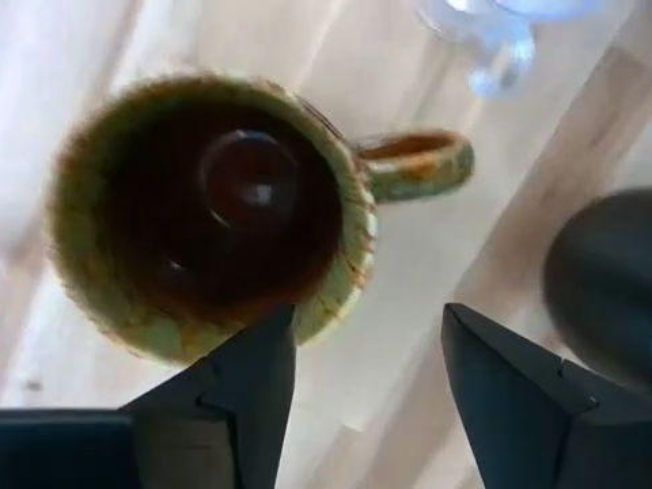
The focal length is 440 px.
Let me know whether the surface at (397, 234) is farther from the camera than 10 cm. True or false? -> True.
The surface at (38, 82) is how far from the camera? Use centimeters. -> The depth is 24.4 cm.
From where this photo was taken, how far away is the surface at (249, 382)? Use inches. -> About 2.7 in.
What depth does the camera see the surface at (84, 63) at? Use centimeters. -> 24.1 cm, roughly.
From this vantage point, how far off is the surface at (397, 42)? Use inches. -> Maybe 9.4 in.
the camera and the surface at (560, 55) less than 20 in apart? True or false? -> True.
